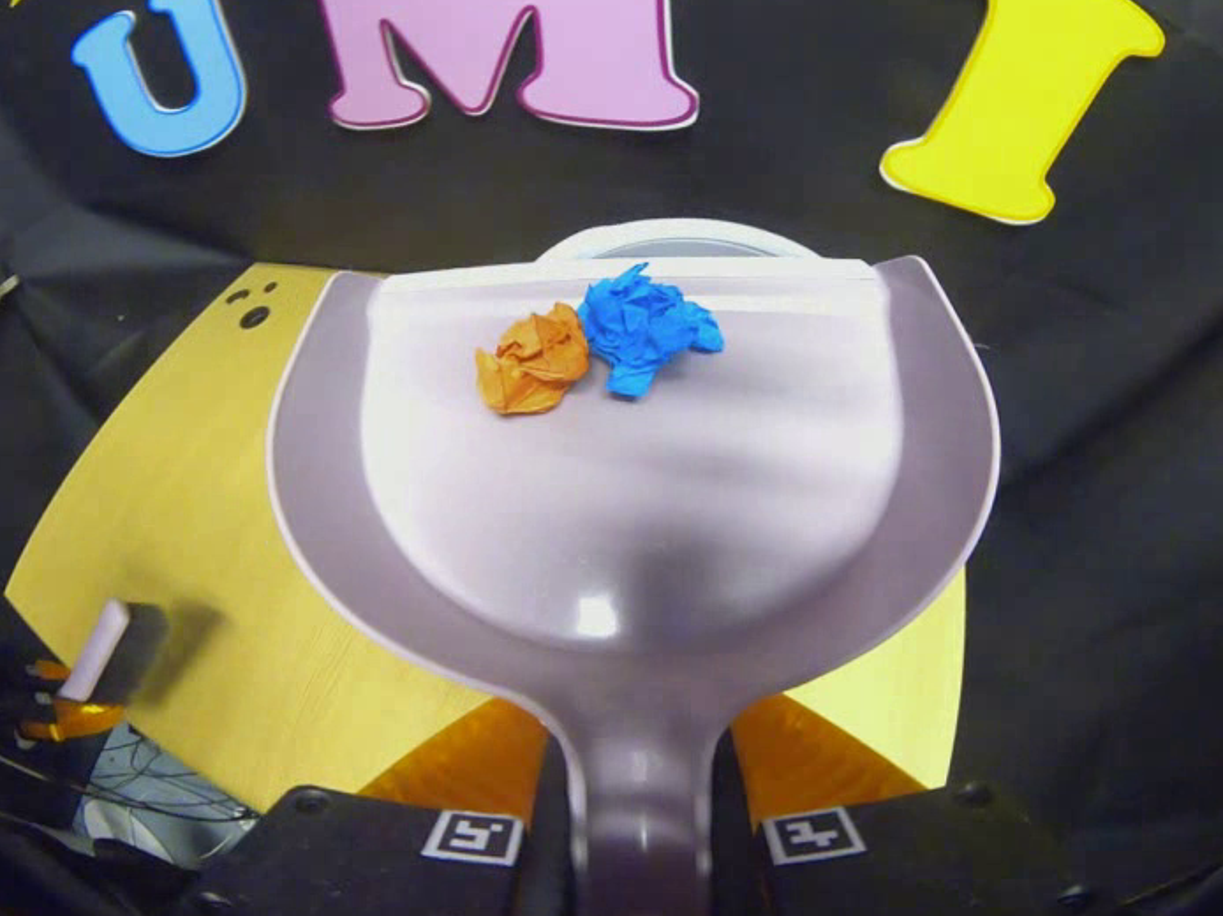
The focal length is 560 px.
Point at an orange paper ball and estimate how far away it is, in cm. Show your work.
Position in the image: (531, 363)
Endpoints: (477, 389), (588, 342)
Size in pixels = sqrt((588 - 477)^2 + (389 - 342)^2) = 121 px
Real size ≈ 3.8 cm
Distance from the camera = focal length * real size / size in pixels = 560 * 3.8 / 121 = 17.6 cm
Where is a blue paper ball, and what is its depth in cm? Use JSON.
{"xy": [651, 326], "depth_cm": 16.6}
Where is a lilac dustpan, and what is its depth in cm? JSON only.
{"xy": [637, 487], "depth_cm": 16.2}
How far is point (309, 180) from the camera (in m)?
0.412
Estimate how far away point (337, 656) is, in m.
0.299
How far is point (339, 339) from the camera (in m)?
0.168
